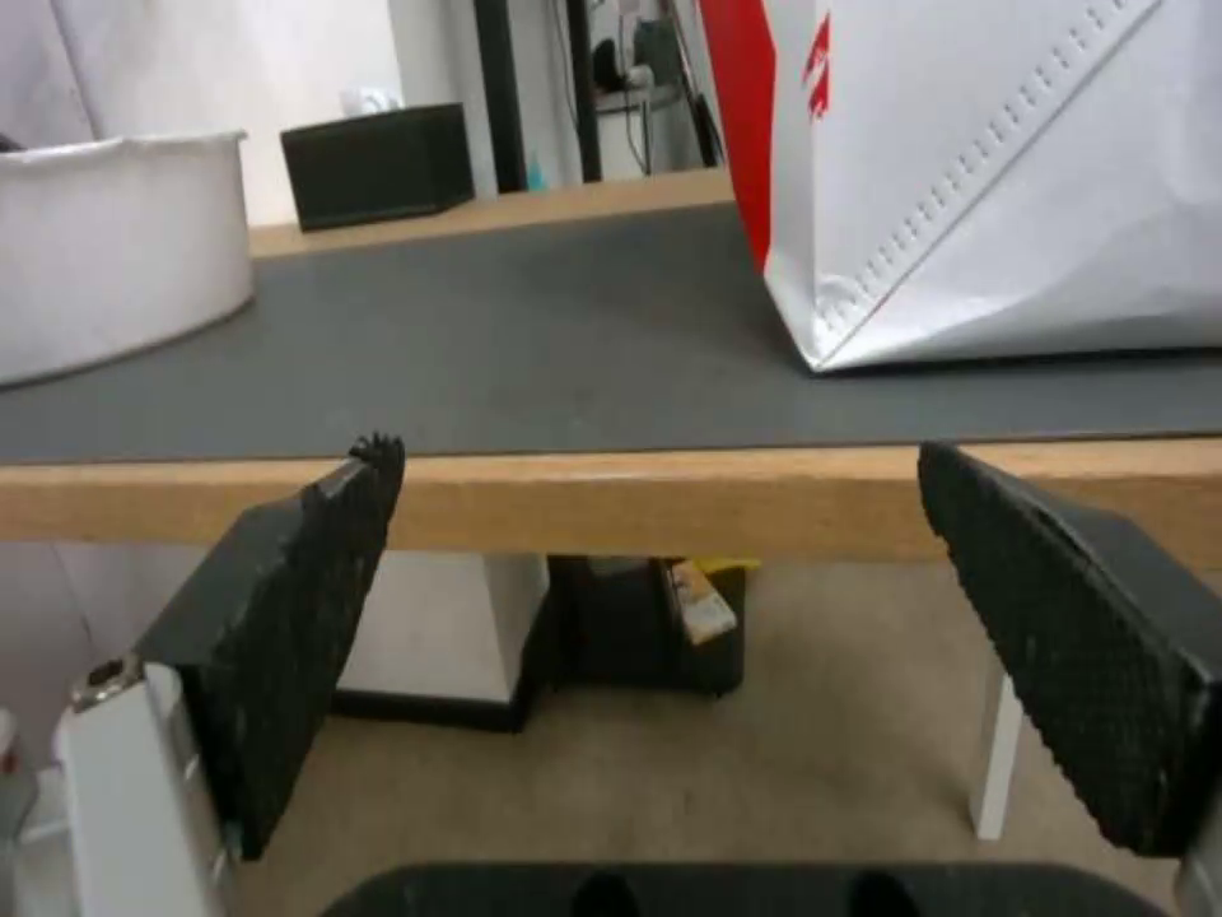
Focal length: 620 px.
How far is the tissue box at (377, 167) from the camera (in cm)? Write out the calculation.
Physical span ≈ 23.2 cm
Endpoints: (290, 180), (469, 154)
Span in the image = √((469 − 290)² + (180 − 154)²) = 181 px
Distance from the camera = focal length × physical span / span in the image = 620 × 23.2 / 181 = 79.5 cm
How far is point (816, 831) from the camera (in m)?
0.974
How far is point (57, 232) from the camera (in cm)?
34.9
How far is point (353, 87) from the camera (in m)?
0.880
